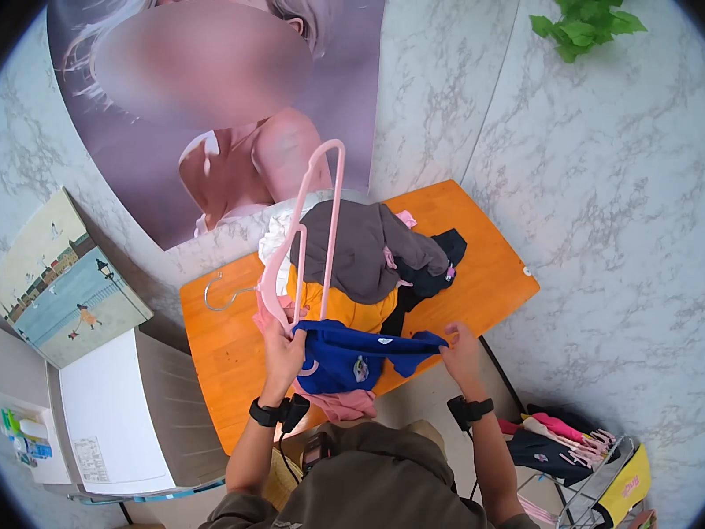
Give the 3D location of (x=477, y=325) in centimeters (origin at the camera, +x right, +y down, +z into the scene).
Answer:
(38.7, 18.9, 76.4)

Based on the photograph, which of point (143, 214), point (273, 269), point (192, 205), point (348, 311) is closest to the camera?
point (273, 269)

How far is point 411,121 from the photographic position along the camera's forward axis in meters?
0.743

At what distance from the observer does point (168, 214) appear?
0.590 metres

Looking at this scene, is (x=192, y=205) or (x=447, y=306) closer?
(x=192, y=205)

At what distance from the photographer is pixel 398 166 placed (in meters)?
0.889

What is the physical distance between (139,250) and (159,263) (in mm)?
94

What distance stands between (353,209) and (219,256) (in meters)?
0.469

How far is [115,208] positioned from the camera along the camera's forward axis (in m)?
0.474

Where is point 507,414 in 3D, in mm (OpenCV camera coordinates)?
(816, 792, 1104)

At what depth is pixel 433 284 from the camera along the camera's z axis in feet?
2.569

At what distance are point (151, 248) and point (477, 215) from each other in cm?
114.9

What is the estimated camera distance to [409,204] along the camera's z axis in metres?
0.994

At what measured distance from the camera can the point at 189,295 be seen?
0.792 m

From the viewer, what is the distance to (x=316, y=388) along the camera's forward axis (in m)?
0.647

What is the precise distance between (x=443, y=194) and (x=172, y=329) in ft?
4.274

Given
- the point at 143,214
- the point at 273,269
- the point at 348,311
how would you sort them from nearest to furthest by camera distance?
the point at 273,269 → the point at 143,214 → the point at 348,311

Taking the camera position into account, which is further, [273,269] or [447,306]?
[447,306]

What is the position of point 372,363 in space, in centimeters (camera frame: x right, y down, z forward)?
(4.9, 24.5, 63.9)

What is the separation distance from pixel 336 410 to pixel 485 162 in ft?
3.410

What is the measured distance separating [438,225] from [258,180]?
635 mm

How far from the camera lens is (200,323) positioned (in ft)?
2.448
